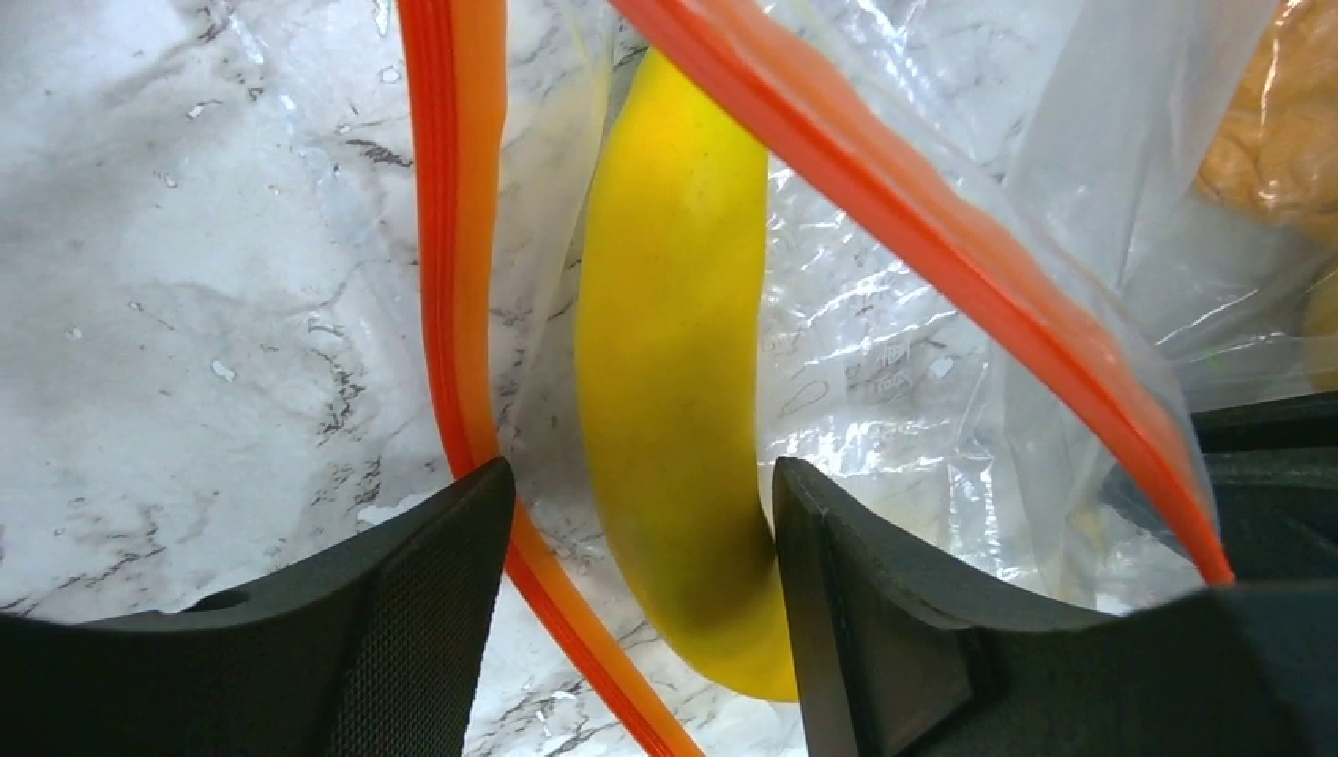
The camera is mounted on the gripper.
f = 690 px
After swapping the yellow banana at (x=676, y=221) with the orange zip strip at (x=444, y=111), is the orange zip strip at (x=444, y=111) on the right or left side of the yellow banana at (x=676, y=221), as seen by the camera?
Right
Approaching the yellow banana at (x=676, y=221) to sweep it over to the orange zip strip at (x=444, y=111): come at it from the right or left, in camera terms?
Right
